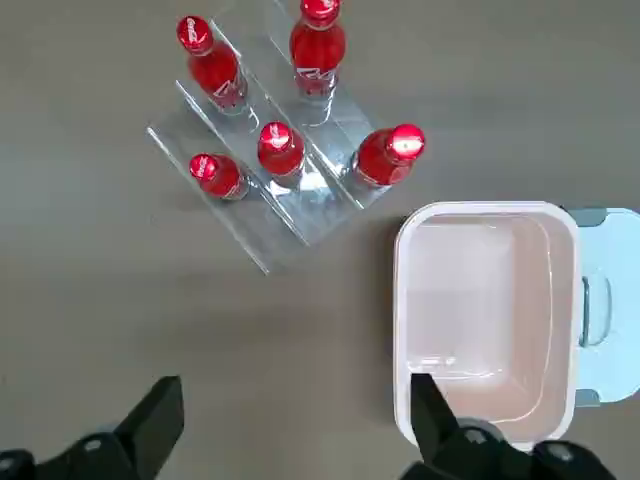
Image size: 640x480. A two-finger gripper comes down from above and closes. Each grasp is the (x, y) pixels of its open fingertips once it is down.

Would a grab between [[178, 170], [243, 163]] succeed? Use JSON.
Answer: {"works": true}

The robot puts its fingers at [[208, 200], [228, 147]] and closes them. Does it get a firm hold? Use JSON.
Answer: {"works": true}

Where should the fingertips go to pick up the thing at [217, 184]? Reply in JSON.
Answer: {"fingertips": [[214, 138], [214, 202]]}

